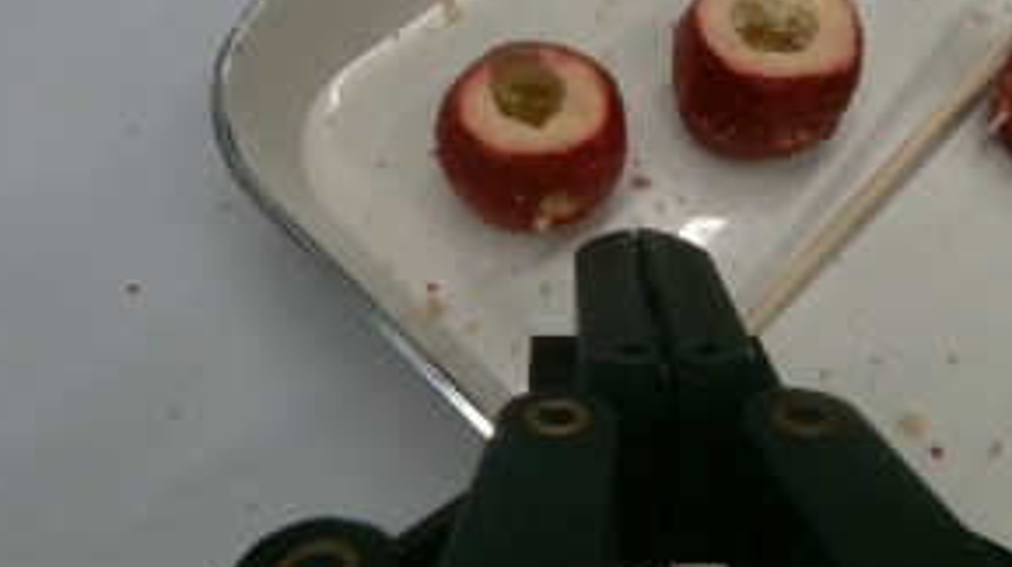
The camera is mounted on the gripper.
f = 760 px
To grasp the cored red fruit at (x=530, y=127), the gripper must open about 2.8 cm.
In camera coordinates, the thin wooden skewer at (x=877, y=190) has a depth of 12.7 cm.
